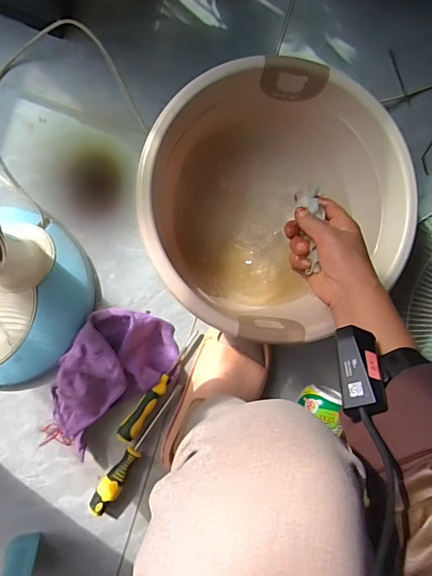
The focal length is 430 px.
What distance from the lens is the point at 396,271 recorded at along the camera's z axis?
58.3 centimetres

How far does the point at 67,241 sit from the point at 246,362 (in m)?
0.326

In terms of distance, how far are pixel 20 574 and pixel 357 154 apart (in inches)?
29.65

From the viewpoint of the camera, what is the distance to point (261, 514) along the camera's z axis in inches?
8.50

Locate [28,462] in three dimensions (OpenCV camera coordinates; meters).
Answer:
(-0.284, 0.263, 0.649)

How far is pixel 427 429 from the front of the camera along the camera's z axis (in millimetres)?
320

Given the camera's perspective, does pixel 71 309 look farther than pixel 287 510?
Yes

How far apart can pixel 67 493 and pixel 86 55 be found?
68.0 cm

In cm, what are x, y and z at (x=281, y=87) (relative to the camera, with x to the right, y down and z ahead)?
(9.1, -28.0, 60.1)

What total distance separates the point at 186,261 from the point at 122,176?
172mm

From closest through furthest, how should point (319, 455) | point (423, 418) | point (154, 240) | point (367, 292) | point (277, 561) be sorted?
point (277, 561) < point (319, 455) < point (423, 418) < point (367, 292) < point (154, 240)

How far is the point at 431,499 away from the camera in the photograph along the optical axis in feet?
0.959

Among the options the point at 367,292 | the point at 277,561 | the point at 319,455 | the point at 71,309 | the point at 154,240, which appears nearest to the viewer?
the point at 277,561

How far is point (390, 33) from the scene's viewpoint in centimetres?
76.2

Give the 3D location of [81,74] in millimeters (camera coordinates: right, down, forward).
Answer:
(-211, -335, 675)

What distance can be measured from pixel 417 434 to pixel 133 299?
0.459 m

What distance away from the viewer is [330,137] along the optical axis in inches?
25.69

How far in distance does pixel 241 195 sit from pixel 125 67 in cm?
27.9

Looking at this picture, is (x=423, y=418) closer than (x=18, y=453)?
Yes

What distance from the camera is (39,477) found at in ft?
2.136

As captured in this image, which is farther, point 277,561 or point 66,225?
point 66,225

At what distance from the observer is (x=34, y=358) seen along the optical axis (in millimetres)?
624

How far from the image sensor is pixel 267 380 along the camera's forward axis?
692mm
